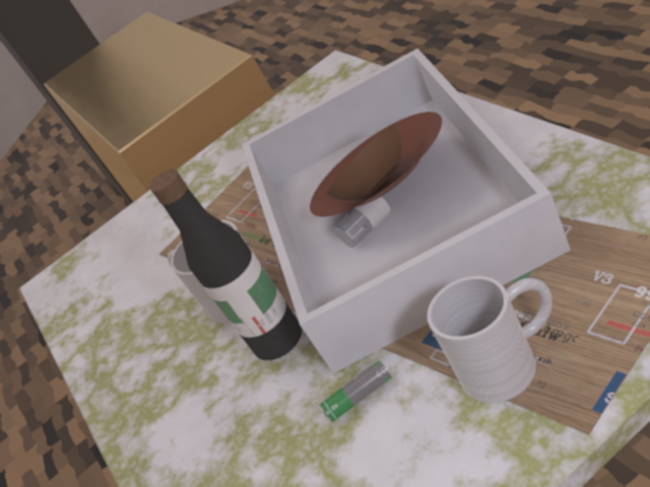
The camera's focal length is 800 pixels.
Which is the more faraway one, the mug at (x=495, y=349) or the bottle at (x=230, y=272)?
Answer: bottle
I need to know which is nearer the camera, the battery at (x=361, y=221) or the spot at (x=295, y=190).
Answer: battery at (x=361, y=221)
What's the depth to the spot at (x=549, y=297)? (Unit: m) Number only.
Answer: 0.684
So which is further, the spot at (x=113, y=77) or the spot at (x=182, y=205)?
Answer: spot at (x=113, y=77)
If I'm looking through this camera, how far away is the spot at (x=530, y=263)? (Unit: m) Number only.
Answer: 0.774
